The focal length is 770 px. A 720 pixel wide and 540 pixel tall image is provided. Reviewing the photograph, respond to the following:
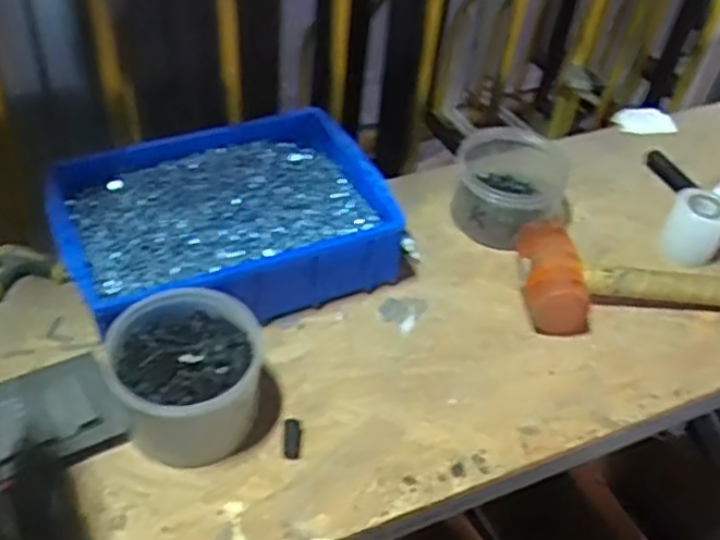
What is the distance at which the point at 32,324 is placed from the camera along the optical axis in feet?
2.31

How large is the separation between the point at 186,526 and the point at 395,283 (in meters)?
0.30

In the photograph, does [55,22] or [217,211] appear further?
[55,22]

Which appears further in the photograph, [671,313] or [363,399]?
[671,313]

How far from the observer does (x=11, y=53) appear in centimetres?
86.7

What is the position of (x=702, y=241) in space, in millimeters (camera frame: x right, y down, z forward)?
(362, -31, 815)

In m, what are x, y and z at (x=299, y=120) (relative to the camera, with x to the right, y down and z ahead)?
(-0.065, -0.159, 0.819)

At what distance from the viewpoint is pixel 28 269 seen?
72.9 centimetres

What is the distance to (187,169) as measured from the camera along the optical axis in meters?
0.77

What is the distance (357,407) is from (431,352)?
93 mm

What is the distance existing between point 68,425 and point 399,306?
314 mm

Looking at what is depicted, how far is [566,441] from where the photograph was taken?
0.65m

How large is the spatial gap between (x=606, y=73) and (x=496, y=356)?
185.0cm

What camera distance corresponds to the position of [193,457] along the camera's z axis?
0.61m

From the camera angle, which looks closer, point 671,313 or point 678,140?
point 671,313

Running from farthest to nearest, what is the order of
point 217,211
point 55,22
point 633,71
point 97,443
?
1. point 633,71
2. point 55,22
3. point 217,211
4. point 97,443

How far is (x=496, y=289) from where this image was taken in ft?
2.53

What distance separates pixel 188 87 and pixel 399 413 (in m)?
0.52

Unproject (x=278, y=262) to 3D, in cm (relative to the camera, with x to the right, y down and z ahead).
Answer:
(-7.1, -0.6, 66.8)

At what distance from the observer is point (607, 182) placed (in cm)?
88.9

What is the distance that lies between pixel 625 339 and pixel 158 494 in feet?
1.47

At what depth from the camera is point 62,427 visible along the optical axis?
0.61m

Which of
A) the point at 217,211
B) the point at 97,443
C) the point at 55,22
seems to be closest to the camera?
the point at 97,443
